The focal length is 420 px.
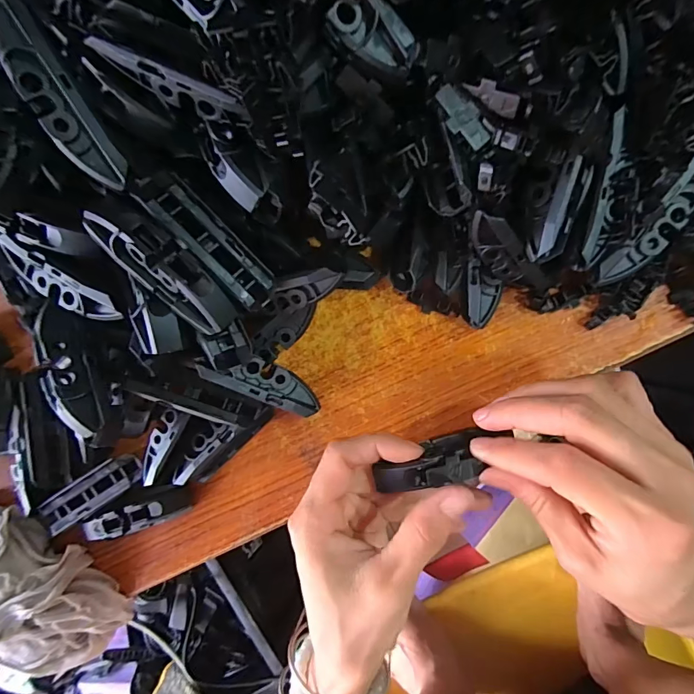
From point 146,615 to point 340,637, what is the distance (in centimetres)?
58.7

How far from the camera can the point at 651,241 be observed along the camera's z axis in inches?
7.94

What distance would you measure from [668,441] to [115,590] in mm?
325

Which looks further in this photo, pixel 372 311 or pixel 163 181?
pixel 372 311

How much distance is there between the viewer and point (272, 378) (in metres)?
0.233

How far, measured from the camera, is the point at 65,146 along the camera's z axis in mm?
186

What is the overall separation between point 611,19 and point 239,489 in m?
0.300

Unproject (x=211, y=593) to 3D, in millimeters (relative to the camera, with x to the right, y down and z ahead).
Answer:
(-196, 365, 616)

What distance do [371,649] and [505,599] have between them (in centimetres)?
32.7

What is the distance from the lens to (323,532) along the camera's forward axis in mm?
189

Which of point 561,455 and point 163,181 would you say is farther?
point 163,181

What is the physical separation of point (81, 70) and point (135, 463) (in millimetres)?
200

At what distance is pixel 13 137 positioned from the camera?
193mm

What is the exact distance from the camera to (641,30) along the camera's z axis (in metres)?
0.178

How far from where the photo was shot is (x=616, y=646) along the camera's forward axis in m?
0.338

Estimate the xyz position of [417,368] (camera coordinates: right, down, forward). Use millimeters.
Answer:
(43, 14, 248)

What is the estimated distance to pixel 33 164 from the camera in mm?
201

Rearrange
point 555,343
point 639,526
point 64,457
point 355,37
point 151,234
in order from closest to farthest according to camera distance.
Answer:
1. point 639,526
2. point 355,37
3. point 151,234
4. point 555,343
5. point 64,457

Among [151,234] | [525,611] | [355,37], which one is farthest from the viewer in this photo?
[525,611]

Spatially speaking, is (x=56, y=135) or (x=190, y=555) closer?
(x=56, y=135)

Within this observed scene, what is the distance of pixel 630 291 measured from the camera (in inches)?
8.60

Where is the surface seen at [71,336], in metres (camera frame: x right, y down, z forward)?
(-0.135, -0.004, 0.220)

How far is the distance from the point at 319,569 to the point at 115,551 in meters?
0.174
